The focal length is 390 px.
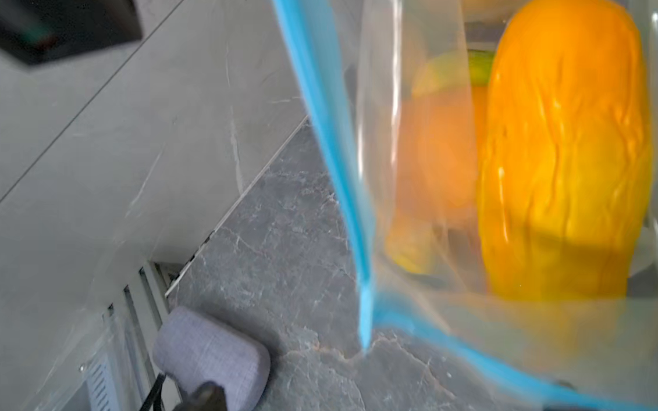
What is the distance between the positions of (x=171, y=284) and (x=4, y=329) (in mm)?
189

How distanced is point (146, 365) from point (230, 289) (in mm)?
126

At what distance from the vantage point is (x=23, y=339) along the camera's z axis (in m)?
0.558

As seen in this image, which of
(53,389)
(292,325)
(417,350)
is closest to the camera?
(417,350)

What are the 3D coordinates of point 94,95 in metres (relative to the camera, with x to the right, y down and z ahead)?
(-0.251, -0.115, 0.469)

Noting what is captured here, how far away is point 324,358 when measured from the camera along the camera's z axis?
14.36 inches

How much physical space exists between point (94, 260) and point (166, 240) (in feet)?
0.267

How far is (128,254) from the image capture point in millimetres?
572

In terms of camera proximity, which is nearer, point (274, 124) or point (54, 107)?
point (54, 107)

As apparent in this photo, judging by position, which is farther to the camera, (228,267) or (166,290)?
(166,290)

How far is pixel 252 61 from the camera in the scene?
0.529m

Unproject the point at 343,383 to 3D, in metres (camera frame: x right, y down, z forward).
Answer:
(0.015, 0.139, 0.344)

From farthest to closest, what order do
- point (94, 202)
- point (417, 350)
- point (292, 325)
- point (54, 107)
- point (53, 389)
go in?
point (53, 389), point (94, 202), point (54, 107), point (292, 325), point (417, 350)

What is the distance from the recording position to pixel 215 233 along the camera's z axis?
0.531m

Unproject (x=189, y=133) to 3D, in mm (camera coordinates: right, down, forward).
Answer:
(-174, -89, 536)

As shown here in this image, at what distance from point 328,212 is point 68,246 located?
32.6 cm

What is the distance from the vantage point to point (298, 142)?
51.3cm

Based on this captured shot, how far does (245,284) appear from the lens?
0.461 meters

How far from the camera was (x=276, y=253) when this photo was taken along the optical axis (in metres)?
0.454

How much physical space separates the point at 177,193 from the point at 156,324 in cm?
15.5

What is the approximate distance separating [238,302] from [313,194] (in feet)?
0.444

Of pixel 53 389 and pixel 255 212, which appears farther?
pixel 53 389

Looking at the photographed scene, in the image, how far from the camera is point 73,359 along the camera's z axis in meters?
0.583
